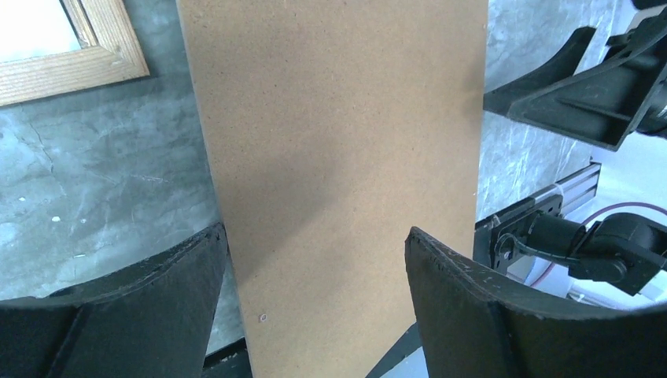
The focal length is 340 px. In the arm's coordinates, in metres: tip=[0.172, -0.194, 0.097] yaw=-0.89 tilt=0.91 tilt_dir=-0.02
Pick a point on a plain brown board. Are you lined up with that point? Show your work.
Plain brown board: at (339, 83)
Where the gripper would land, going straight down: (246, 197)
Offset right in the picture ≈ 0.069 m
Offset up in the picture ≈ 0.068 m
Picture right, in the arm's axes = (cos(yaw), sin(yaw)) = (cos(-0.89), sin(-0.89)) = (0.629, -0.777)
Picture up, in the arm's axes = (-sin(yaw), cos(yaw)) = (0.777, 0.629)
Move = offset right × picture right + offset up × picture up = 0.069 × (0.629, -0.777) + 0.068 × (0.777, 0.629) = (0.096, -0.011) m
New position = tip + move = (0.172, -0.194) + (0.096, -0.011) = (0.268, -0.205) m
Length of the move = √(0.096² + (-0.011)²) = 0.097 m
Lined up (within 0.02 m)? 0.097 ≥ 0.02, so no
